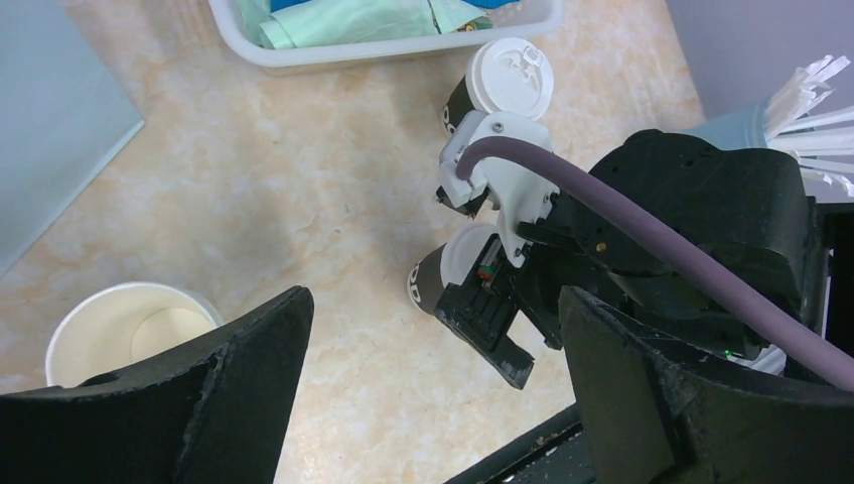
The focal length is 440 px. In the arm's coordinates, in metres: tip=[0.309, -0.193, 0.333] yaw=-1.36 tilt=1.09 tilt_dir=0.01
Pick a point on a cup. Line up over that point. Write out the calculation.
Cup: at (137, 318)
Going straight down, the gripper lands at: (320, 315)
Gap right in the image ≈ -0.141 m
Gap up in the image ≈ -0.005 m
Image right, in the arm's axes = (cos(yaw), sin(yaw)) = (cos(-1.36), sin(-1.36)) = (0.209, -0.978)
Image up, in the arm's axes = (-sin(yaw), cos(yaw)) = (0.978, 0.209)
Move = gap right × image right + gap up × image up = -0.141 × (0.209, -0.978) + (-0.005) × (0.978, 0.209) = (-0.034, 0.137) m
Target = tip + move = (0.309, -0.193) + (-0.034, 0.137) = (0.275, -0.056) m
Length of the move = √((-0.034)² + 0.137²) = 0.141 m
Lined up before the move (within 0.02 m)? 0.141 ≥ 0.02, so no
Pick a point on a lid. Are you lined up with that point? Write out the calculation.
Lid: at (511, 76)
Going straight down, the gripper lands at: (320, 315)
Gap right in the image ≈ 0.150 m
Gap up in the image ≈ 0.225 m
Image right, in the arm's axes = (cos(yaw), sin(yaw)) = (cos(-1.36), sin(-1.36)) = (0.209, -0.978)
Image up, in the arm's axes = (-sin(yaw), cos(yaw)) = (0.978, 0.209)
Move = gap right × image right + gap up × image up = 0.150 × (0.209, -0.978) + 0.225 × (0.978, 0.209) = (0.251, -0.100) m
Target = tip + move = (0.309, -0.193) + (0.251, -0.100) = (0.560, -0.293) m
Length of the move = √(0.251² + (-0.100)²) = 0.270 m
Lined up (within 0.02 m)? 0.270 ≥ 0.02, so no
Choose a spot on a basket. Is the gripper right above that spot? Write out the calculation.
Basket: at (514, 24)
Going straight down, the gripper lands at: (320, 315)
Gap right in the image ≈ 0.182 m
Gap up in the image ≈ 0.318 m
Image right, in the arm's axes = (cos(yaw), sin(yaw)) = (cos(-1.36), sin(-1.36)) = (0.209, -0.978)
Image up, in the arm's axes = (-sin(yaw), cos(yaw)) = (0.978, 0.209)
Move = gap right × image right + gap up × image up = 0.182 × (0.209, -0.978) + 0.318 × (0.978, 0.209) = (0.349, -0.112) m
Target = tip + move = (0.309, -0.193) + (0.349, -0.112) = (0.658, -0.305) m
Length of the move = √(0.349² + (-0.112)²) = 0.367 m
Lined up (within 0.02 m)? 0.367 ≥ 0.02, so no
